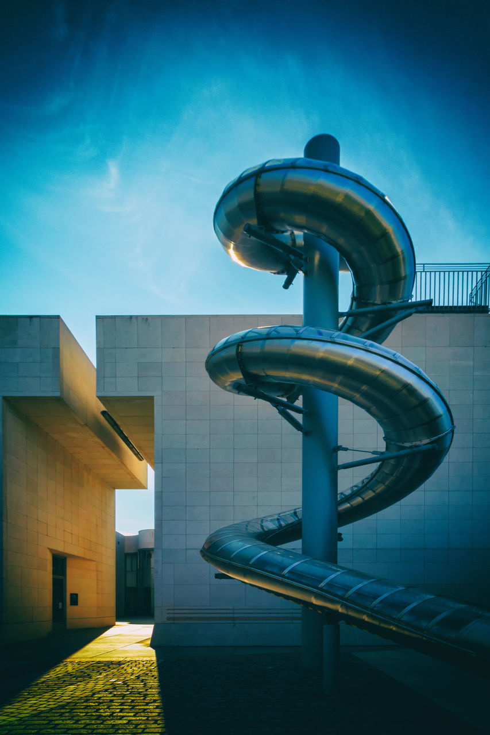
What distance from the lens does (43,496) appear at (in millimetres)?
21719

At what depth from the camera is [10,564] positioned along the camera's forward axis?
17672mm

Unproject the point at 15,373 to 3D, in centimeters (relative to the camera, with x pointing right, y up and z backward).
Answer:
(-811, -21, -1800)

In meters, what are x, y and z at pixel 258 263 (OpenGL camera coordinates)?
(0.32, 2.44, -12.00)

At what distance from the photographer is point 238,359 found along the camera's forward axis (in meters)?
9.77

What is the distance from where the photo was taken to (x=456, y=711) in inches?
344

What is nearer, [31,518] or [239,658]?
[239,658]

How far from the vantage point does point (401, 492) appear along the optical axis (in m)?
11.1

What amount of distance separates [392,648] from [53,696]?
9796mm

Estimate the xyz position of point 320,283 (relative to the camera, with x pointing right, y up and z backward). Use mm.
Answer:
(1637, 1831, -11094)

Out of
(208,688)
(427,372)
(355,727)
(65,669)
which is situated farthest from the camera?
(427,372)

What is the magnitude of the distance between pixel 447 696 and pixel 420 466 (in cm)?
427

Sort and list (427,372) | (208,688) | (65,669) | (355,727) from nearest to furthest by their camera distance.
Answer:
(355,727) → (208,688) → (65,669) → (427,372)

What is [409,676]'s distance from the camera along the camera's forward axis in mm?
11117

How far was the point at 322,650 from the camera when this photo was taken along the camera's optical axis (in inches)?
420

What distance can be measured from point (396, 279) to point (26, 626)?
17790 millimetres

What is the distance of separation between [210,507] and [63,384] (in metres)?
6.88

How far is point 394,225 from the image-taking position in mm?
9766

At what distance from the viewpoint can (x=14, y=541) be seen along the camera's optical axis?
1814 centimetres

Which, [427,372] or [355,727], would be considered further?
[427,372]

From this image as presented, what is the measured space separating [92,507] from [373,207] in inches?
1048

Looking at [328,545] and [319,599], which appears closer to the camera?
[319,599]

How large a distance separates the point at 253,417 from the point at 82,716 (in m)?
10.5
